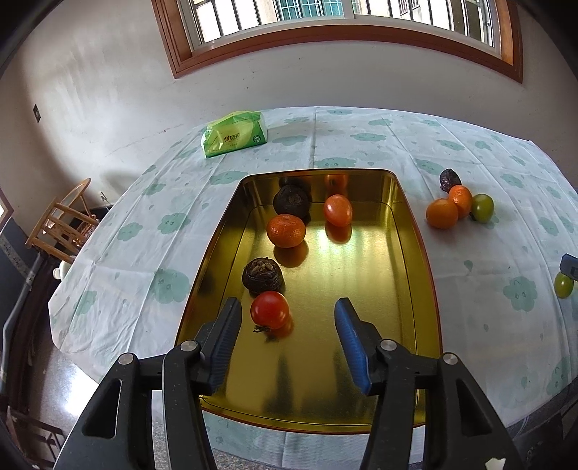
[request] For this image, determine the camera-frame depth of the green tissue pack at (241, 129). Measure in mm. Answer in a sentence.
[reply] That's 394 millimetres.
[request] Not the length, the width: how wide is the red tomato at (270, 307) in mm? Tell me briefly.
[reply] The red tomato at (270, 307): about 31 millimetres.
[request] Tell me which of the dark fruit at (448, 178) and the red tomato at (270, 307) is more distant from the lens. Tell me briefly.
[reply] The dark fruit.
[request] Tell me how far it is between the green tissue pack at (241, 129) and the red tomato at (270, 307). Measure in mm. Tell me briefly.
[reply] Looks like 368 millimetres.
